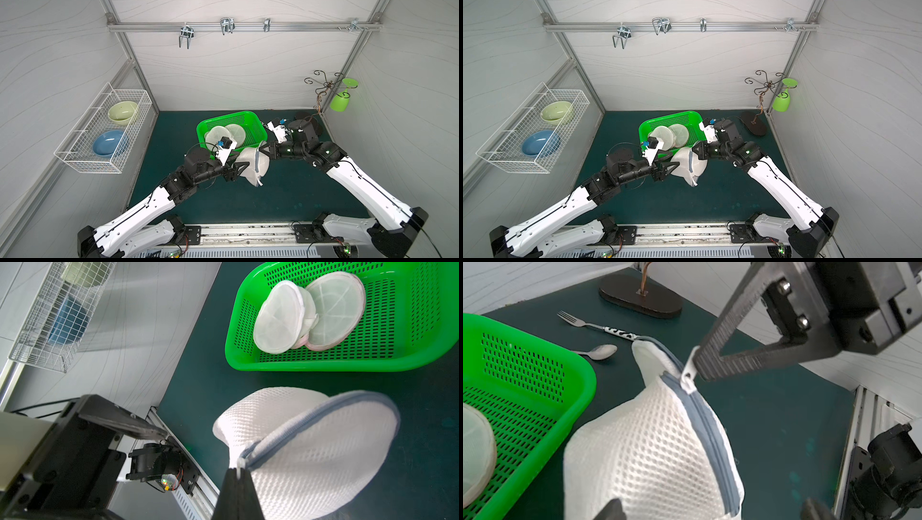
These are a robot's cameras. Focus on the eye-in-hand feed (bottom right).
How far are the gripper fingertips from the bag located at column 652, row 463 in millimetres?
About 52 mm
